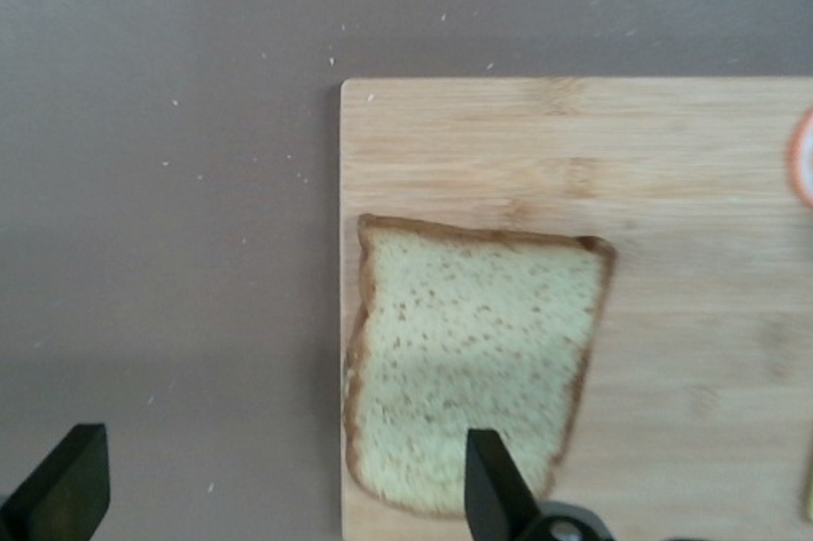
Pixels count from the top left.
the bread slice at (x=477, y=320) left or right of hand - right
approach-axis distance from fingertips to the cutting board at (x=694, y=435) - 13.8 centimetres
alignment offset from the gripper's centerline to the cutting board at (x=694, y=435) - 19.4 centimetres right / 6.7 centimetres down
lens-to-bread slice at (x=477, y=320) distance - 29.2 centimetres
